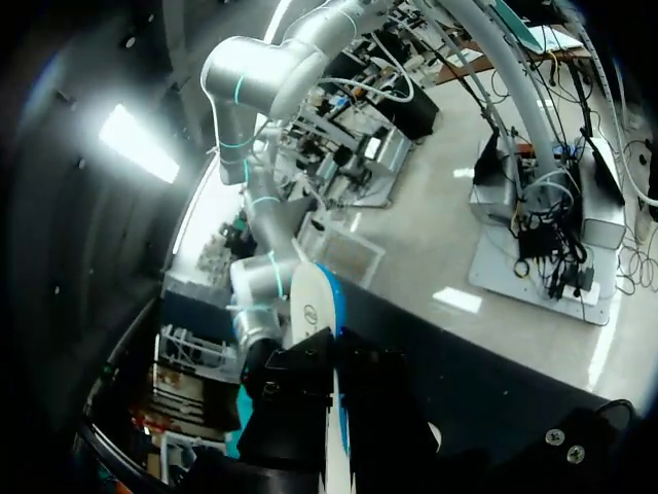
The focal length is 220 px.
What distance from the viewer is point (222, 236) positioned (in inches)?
174.57

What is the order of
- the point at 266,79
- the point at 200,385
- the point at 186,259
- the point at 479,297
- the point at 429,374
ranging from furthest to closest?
1. the point at 186,259
2. the point at 200,385
3. the point at 479,297
4. the point at 429,374
5. the point at 266,79

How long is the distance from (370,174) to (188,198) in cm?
415.2

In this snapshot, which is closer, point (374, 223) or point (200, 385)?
point (374, 223)

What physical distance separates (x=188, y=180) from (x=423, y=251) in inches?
195.61

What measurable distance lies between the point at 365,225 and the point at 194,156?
4309 mm

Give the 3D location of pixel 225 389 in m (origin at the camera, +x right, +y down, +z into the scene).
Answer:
(-1.872, 2.332, 2.832)

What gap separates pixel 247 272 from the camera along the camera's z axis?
0.409m

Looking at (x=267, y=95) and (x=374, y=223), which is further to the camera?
(x=374, y=223)

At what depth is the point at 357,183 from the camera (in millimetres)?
2347

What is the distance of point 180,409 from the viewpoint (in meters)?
2.128

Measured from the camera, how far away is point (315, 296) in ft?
0.407

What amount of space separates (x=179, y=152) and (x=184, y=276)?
279.9cm

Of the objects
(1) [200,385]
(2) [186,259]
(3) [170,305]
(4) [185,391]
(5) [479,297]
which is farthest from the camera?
(2) [186,259]

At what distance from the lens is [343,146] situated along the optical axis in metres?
2.217

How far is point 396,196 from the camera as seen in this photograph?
1.855 metres

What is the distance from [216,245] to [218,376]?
2.824 metres

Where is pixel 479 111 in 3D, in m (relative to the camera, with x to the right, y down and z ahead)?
(1.253, -1.225, 1.274)

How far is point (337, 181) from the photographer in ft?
10.138

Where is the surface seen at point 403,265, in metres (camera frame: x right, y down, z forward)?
(0.483, 0.086, 1.490)

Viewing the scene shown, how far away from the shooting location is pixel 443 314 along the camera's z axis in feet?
3.530

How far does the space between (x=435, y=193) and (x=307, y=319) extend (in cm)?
161.8

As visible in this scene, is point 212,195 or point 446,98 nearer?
point 446,98
